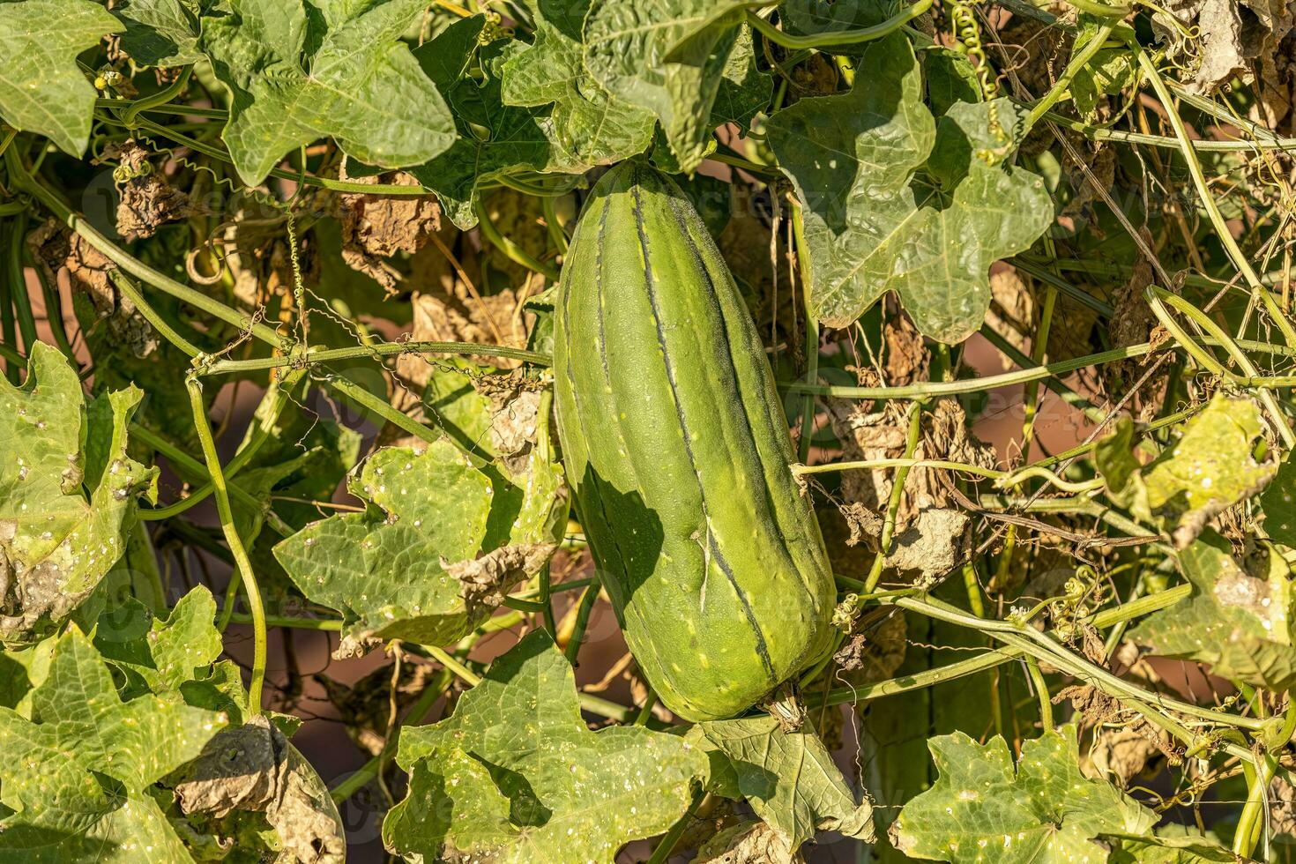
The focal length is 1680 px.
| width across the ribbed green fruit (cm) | 10.9 |
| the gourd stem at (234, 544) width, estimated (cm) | 0.8 |
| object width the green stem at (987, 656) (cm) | 0.9 |
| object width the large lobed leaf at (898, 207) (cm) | 13.1 |
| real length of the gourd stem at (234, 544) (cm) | 17.9 |
